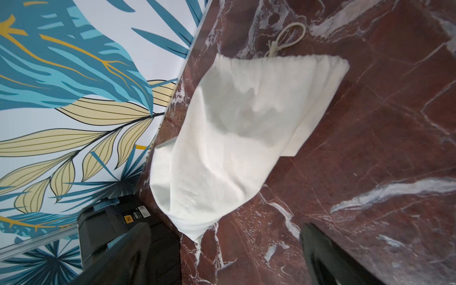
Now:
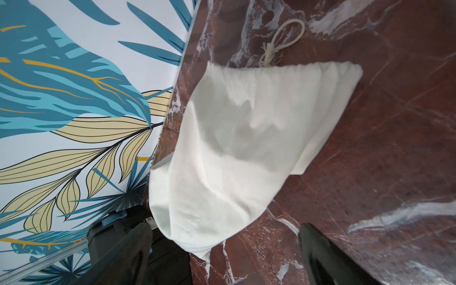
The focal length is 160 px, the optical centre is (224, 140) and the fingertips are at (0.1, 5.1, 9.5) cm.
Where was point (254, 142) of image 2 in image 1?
[255, 122]
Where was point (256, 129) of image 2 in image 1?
[257, 112]
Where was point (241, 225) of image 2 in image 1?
[236, 204]
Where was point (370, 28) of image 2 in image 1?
[360, 35]
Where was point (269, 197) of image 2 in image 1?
[264, 174]
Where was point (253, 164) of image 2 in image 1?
[253, 140]
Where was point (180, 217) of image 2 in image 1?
[180, 193]
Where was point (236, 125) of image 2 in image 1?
[240, 108]
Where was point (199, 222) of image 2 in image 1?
[197, 199]
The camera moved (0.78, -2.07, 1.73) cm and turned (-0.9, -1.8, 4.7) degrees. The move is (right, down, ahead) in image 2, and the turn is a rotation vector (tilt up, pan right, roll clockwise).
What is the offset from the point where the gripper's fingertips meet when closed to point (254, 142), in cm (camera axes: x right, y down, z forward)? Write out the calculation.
Same point in image 1: (255, 122)
Lens distortion: small
Corrected for the turn = (255, 122) rotated by (0.9, 1.8, -4.7) degrees = (259, 117)
Shift in y = 117 − 142 = -25 px
Pixels from centre = 117 − 140 = -23 px
Depth = (focal length × move down − pixels from centre × move ahead) / shift = (160 × (-2.07) − (-23) × 1.73) / (-25) = (-331.2 − (-39.79)) / (-25) = -291.41 / (-25) = 11.7 cm
Right of the camera = (x − centre x) × depth / focal length = (254 − 224) × 11.7 / 160 = 2.2 cm
Down from the camera = (y − centre y) × depth / focal length = (142 − 140) × 11.7 / 160 = 0.1 cm
From the fingertips = (right, down, depth) − fingertips = (2.2, 0.1, 11.7) − (0.1, 5.1, 9.5) = (2.1, -5.0, 2.2) cm
Between the fingers? no
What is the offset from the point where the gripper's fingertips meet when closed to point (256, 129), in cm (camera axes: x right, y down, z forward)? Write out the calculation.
Same point in image 1: (257, 112)
Lens distortion: small
Corrected for the turn = (257, 112) rotated by (0.9, 1.8, -4.7) degrees = (260, 106)
Shift in y = 106 − 129 = -23 px
Pixels from centre = 106 − 140 = -34 px
Depth = (focal length × move down − pixels from centre × move ahead) / shift = (160 × (-2.07) − (-34) × 1.73) / (-23) = (-331.2 − (-58.82)) / (-23) = -272.38 / (-23) = 11.8 cm
Right of the camera = (x − centre x) × depth / focal length = (256 − 224) × 11.8 / 160 = 2.4 cm
Down from the camera = (y − centre y) × depth / focal length = (129 − 140) × 11.8 / 160 = -0.8 cm
From the fingertips = (right, down, depth) − fingertips = (2.4, -0.8, 11.8) − (0.1, 5.1, 9.5) = (2.3, -5.9, 2.3) cm
Between the fingers? no
